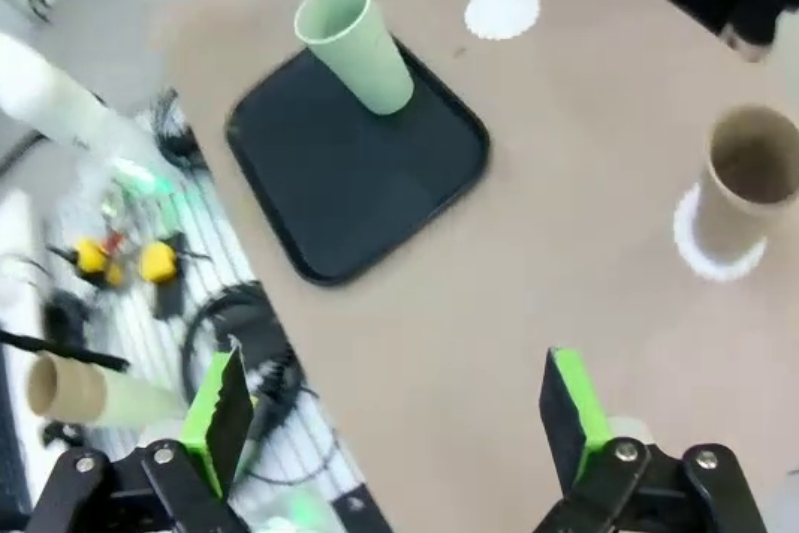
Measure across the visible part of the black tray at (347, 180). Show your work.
Real span ≈ 26.2 cm
Edges: (267, 214), (435, 77)
Span in the image = √((435 − 267)² + (214 − 77)²) = 217 px
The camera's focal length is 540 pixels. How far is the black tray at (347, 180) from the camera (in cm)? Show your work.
Depth = focal length × real span ÷ span in the image = 540 × 26.2 ÷ 217 = 65.2 cm
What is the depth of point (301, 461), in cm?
68.2
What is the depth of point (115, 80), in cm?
263.8
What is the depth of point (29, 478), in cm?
75.8
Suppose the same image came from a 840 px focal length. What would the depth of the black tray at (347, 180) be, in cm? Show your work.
Depth = focal length × real span ÷ span in the image = 840 × 26.2 ÷ 217 = 101.4 cm
